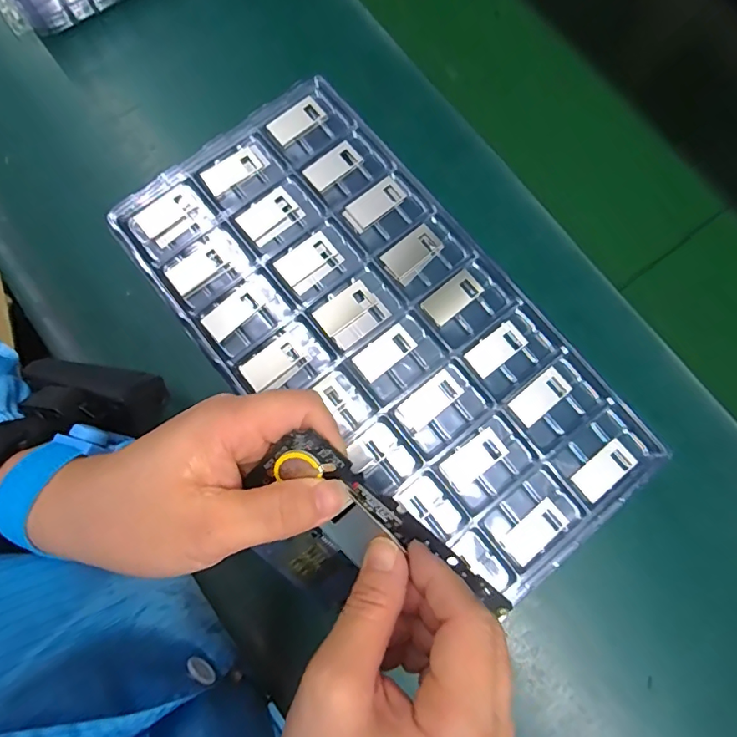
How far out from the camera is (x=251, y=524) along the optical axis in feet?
0.589

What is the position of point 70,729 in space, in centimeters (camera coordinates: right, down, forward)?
(-11.4, 13.8, 18.1)

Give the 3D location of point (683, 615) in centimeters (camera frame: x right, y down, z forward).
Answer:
(20.9, 16.4, 31.5)

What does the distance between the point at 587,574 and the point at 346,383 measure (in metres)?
0.211

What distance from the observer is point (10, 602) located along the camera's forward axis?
0.194 meters

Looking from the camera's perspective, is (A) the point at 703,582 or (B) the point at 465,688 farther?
(A) the point at 703,582

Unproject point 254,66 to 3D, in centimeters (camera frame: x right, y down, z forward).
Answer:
(-9.3, -24.5, 38.5)

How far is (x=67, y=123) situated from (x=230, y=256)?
0.589ft

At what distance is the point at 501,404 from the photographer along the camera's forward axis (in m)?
0.329

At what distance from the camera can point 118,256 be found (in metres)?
0.343

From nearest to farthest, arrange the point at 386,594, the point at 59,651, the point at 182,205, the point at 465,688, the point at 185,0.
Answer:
the point at 465,688 → the point at 386,594 → the point at 59,651 → the point at 182,205 → the point at 185,0

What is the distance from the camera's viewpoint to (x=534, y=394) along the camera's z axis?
0.336 metres

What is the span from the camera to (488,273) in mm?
352

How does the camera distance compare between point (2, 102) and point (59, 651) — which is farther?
point (2, 102)

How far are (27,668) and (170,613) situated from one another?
0.353ft

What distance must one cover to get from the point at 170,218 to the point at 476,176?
0.778ft

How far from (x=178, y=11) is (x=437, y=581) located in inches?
18.87

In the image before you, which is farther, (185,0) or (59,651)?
(185,0)

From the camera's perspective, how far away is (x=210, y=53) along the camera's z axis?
38.8 centimetres

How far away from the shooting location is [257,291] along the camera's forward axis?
34.7 centimetres

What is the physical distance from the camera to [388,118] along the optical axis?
1.233 ft

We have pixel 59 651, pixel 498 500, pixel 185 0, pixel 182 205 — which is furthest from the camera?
pixel 185 0

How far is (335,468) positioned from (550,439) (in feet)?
0.624
